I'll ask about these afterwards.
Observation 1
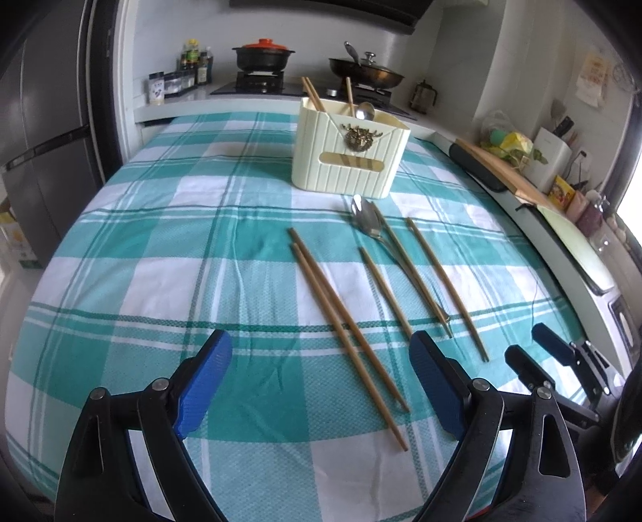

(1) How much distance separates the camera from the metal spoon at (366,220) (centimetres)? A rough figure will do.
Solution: approximately 32 centimetres
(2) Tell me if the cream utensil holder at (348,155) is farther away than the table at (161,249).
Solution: yes
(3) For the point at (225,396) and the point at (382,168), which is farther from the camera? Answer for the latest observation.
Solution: the point at (382,168)
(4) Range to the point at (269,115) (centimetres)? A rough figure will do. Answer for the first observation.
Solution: approximately 62 centimetres
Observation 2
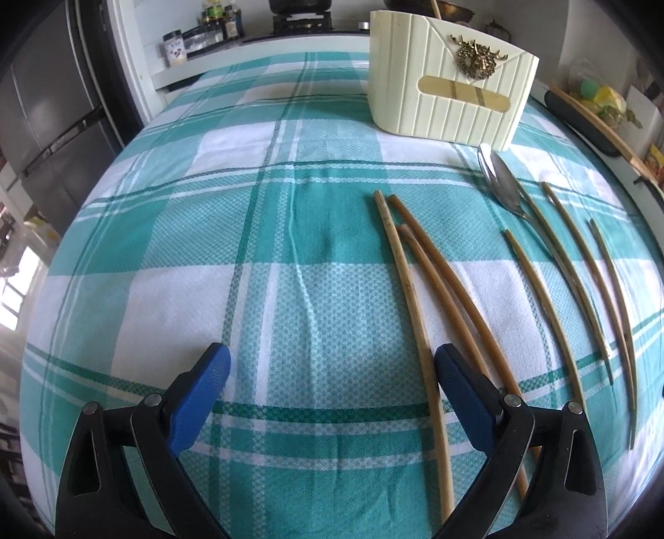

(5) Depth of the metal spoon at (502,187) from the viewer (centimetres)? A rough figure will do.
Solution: approximately 16 centimetres
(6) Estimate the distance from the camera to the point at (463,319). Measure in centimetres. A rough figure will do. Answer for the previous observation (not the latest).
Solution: approximately 25 centimetres
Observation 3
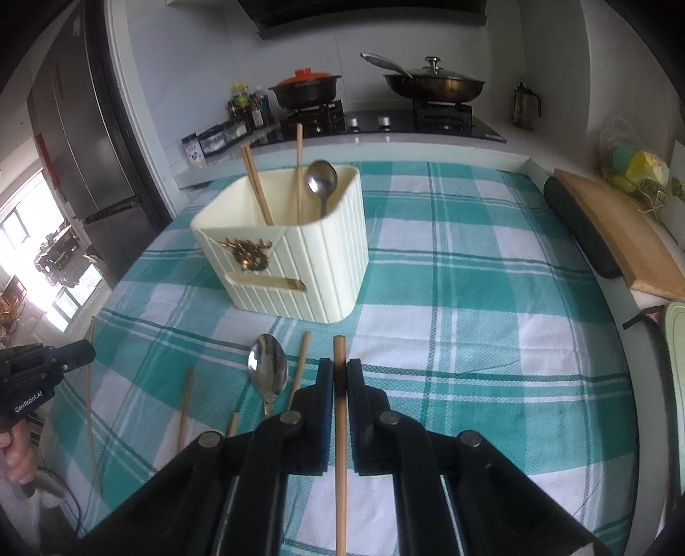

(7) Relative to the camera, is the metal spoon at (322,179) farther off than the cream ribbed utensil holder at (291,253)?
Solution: yes
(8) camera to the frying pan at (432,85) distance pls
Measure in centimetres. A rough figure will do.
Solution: approximately 51 centimetres
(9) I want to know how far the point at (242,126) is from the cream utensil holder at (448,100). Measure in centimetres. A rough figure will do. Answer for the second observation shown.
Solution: approximately 21 centimetres
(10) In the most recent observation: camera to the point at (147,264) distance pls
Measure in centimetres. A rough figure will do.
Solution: approximately 45 centimetres
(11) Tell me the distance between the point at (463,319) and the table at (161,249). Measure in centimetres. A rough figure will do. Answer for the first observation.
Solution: approximately 36 centimetres
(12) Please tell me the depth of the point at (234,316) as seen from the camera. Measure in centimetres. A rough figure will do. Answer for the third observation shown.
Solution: approximately 31 centimetres
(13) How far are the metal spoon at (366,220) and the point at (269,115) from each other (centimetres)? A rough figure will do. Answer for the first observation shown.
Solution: approximately 53 centimetres
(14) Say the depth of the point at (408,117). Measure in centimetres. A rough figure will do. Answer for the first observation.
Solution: approximately 77 centimetres
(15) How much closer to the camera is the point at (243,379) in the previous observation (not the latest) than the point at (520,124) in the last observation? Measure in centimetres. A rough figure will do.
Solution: 56 centimetres
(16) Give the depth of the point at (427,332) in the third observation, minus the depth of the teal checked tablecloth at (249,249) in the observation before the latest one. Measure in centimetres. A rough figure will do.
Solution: 11 centimetres
